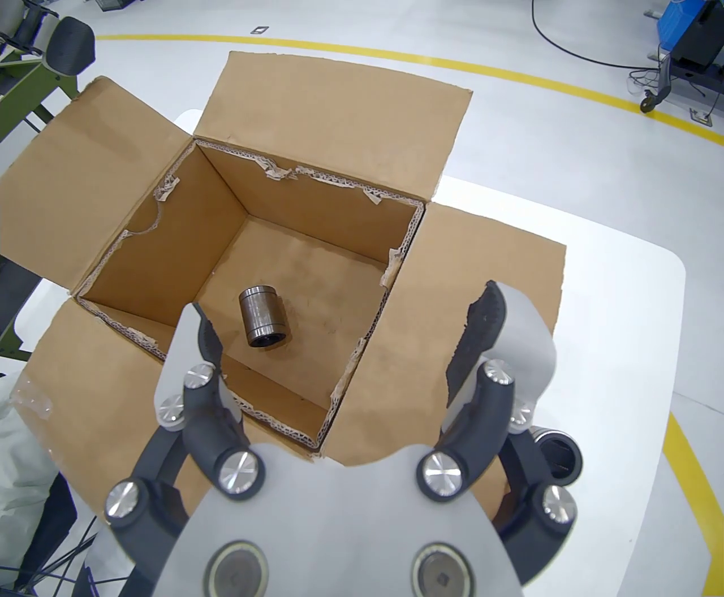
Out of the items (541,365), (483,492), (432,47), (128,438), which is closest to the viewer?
(541,365)

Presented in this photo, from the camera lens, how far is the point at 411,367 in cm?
20.1

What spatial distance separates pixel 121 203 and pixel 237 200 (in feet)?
0.531

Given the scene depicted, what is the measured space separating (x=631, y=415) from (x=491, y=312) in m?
0.388

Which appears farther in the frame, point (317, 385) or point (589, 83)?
point (589, 83)

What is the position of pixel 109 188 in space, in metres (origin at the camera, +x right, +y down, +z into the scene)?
(-0.268, -0.110, 0.286)

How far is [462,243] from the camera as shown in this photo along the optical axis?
0.751ft

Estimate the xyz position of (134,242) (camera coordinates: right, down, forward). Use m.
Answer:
(-0.252, -0.052, 0.305)

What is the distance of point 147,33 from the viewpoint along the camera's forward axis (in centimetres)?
229.2

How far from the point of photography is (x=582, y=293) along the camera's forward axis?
35.2 centimetres

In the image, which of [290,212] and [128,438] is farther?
[290,212]

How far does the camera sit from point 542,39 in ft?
5.071

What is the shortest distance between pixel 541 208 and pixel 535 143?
1167 mm

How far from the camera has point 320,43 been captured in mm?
1826

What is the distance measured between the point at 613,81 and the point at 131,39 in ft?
12.518

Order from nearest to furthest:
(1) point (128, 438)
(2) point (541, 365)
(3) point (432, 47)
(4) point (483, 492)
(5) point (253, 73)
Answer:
(2) point (541, 365) < (4) point (483, 492) < (1) point (128, 438) < (5) point (253, 73) < (3) point (432, 47)

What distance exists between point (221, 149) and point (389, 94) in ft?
0.669

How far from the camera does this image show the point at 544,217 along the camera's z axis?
0.397m

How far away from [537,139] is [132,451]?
5.639 feet

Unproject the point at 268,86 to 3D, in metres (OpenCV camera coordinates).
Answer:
(-0.095, -0.233, 0.303)

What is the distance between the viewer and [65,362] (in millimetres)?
238

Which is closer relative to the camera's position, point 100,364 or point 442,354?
point 442,354

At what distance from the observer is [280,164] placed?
29.9 cm
